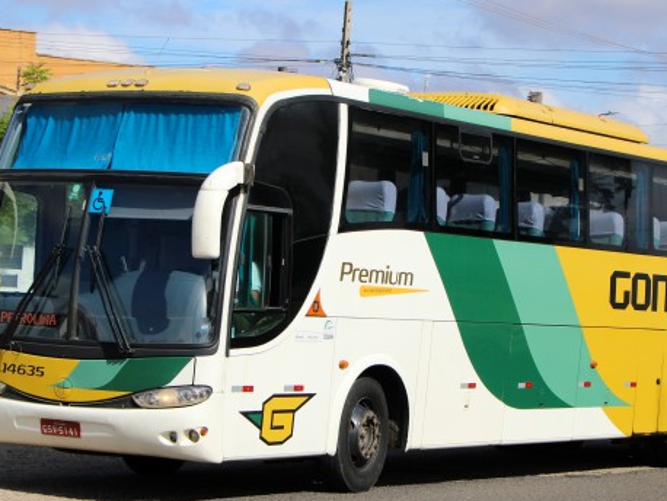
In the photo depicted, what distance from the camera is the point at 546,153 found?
16378mm

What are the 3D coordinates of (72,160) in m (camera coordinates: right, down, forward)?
(-2.15, -0.74, 12.61)

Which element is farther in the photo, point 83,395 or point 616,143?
point 616,143

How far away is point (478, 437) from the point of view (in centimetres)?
1513

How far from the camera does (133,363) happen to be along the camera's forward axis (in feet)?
38.9

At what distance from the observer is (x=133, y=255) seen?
1204cm

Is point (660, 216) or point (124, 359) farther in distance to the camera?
point (660, 216)

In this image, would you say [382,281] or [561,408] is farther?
[561,408]

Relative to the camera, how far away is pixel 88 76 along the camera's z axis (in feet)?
43.6

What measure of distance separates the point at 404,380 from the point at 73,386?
335 cm

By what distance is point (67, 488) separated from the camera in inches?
520

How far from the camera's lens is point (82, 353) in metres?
12.0

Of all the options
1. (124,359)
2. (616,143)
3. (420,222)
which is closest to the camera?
(124,359)

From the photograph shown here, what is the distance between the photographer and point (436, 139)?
47.9 feet

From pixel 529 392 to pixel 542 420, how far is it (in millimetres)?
422

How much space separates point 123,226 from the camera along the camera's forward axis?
1213cm

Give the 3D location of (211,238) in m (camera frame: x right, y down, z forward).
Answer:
(-0.88, -0.09, 11.10)

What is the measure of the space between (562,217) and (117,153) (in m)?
5.87

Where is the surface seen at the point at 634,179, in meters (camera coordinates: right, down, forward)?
(3.55, -0.83, 17.94)

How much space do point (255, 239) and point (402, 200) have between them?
2.10m

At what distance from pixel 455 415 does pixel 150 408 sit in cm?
397

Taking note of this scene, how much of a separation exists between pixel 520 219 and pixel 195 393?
5137 mm

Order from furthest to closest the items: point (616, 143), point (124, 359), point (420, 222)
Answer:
point (616, 143)
point (420, 222)
point (124, 359)
